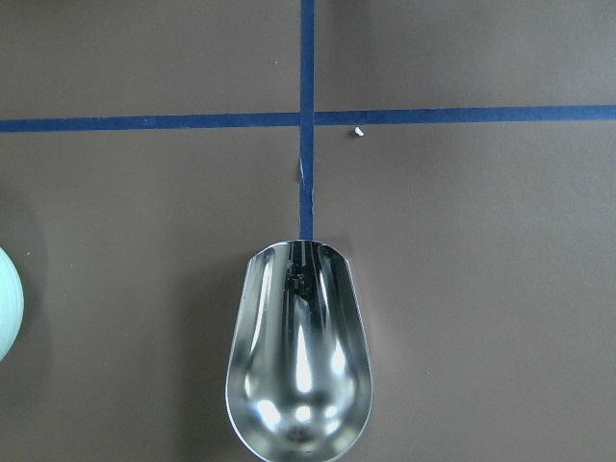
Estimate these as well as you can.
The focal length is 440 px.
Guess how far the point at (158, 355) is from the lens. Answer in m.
0.345 meters
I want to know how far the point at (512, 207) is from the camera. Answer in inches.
12.4 inches
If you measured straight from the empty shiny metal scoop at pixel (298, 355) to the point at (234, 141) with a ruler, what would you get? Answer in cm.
16.3 centimeters
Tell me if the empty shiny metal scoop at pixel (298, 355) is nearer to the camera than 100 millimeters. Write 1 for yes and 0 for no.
0
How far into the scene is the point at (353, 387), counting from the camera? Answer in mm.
307 millimeters
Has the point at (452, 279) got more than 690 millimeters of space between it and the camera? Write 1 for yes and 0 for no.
0
